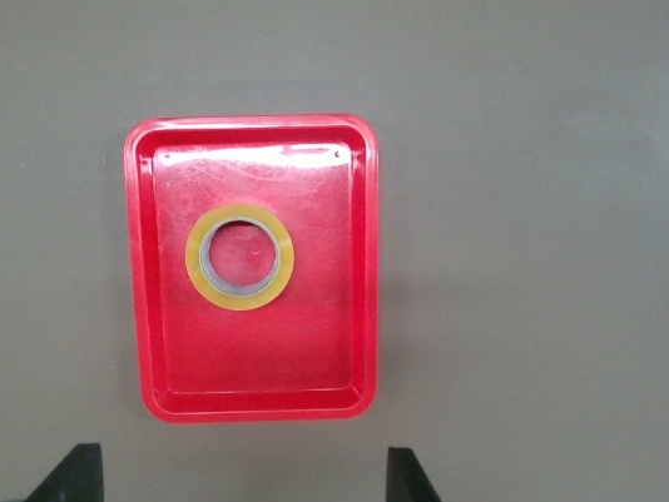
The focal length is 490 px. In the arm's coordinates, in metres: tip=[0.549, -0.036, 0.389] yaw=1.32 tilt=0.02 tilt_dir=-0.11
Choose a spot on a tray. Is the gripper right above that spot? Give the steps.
Tray: pixel (252, 357)
Going straight down, the gripper lands at: (267, 296)
Offset right in the picture ≈ -0.020 m
Offset up in the picture ≈ -0.080 m
Picture right, in the arm's axes = (cos(yaw), sin(yaw)) = (cos(1.32), sin(1.32)) = (0.248, 0.969)
Picture up, in the arm's axes = (-sin(yaw), cos(yaw)) = (-0.969, 0.248)
Move = offset right × picture right + offset up × picture up = -0.020 × (0.248, 0.969) + (-0.080) × (-0.969, 0.248) = (0.073, -0.039) m
Goal = tip + move = (0.549, -0.036) + (0.073, -0.039) = (0.622, -0.075) m
Length of the move = √(0.073² + (-0.039)²) = 0.083 m
Lined up (within 0.02 m)? 0.083 ≥ 0.02, so no
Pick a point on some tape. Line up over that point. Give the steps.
Tape: pixel (242, 298)
Going straight down, the gripper lands at: (267, 296)
Offset right in the picture ≈ -0.026 m
Offset up in the picture ≈ -0.002 m
Picture right, in the arm's axes = (cos(yaw), sin(yaw)) = (cos(1.32), sin(1.32)) = (0.248, 0.969)
Picture up, in the arm's axes = (-sin(yaw), cos(yaw)) = (-0.969, 0.248)
Move = offset right × picture right + offset up × picture up = -0.026 × (0.248, 0.969) + (-0.002) × (-0.969, 0.248) = (-0.005, -0.026) m
Goal = tip + move = (0.549, -0.036) + (-0.005, -0.026) = (0.544, -0.062) m
Length of the move = √((-0.005)² + (-0.026)²) = 0.026 m
Lined up already (within 0.02 m)? 0.026 ≥ 0.02, so no
